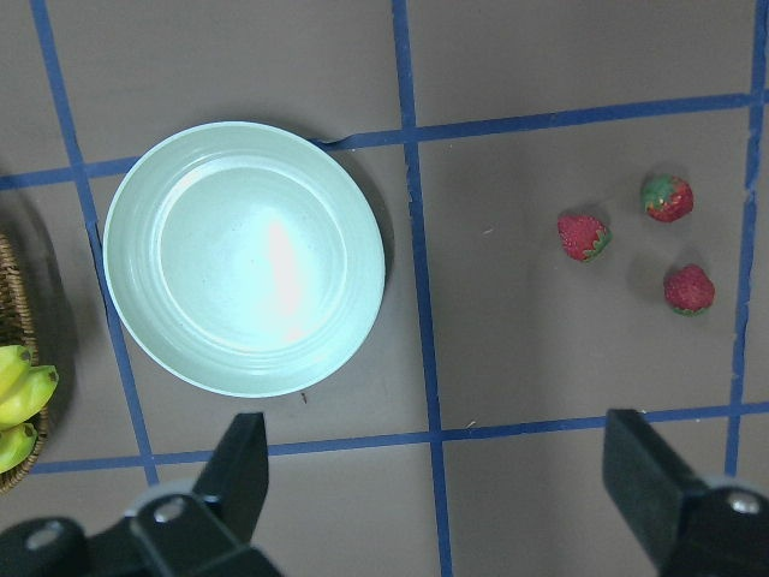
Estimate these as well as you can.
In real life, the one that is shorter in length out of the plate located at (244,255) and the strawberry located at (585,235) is the strawberry.
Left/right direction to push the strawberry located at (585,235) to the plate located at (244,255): left.
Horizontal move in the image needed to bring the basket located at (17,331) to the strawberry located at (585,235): right.
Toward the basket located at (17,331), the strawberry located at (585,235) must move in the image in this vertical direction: down.
